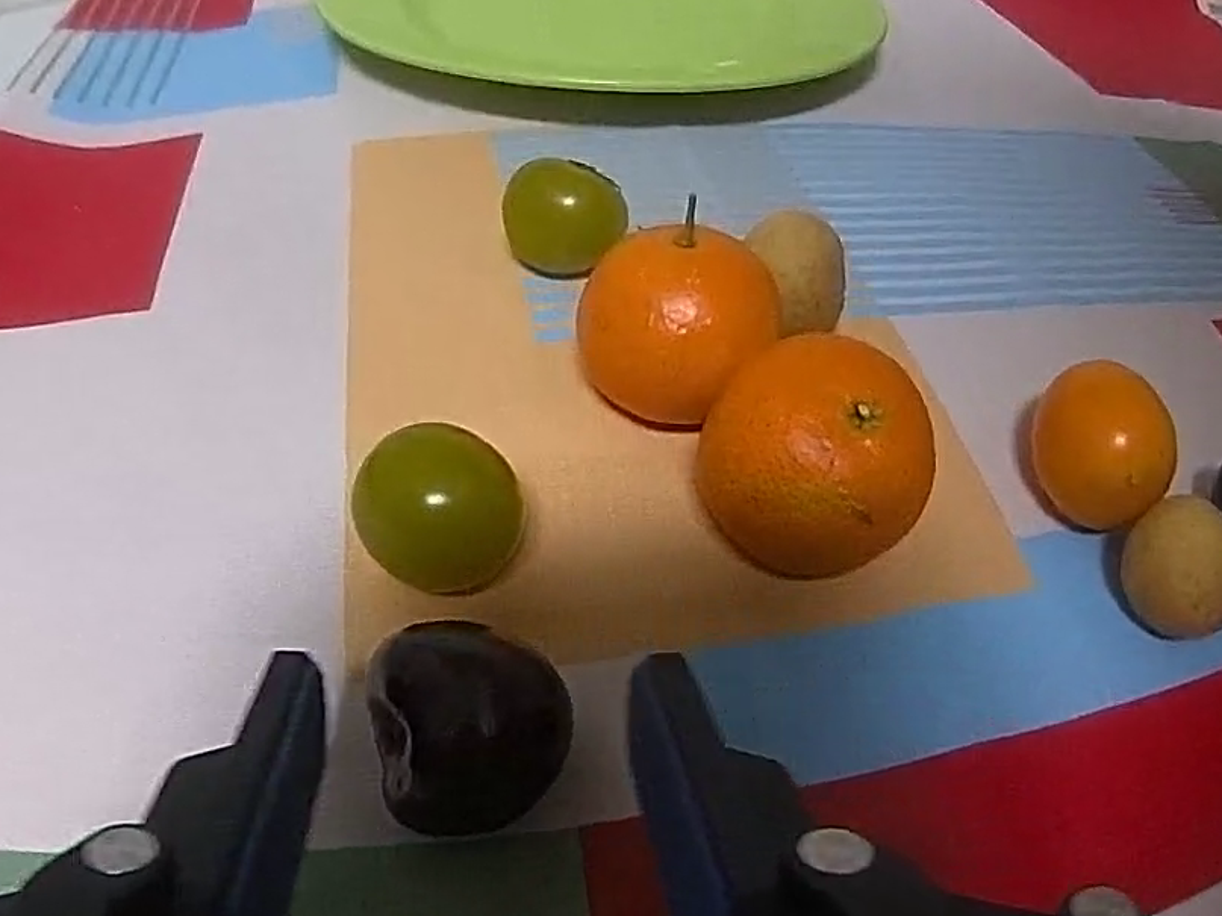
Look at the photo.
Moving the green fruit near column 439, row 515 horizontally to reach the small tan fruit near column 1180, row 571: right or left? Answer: right
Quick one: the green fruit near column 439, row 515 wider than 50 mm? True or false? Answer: False
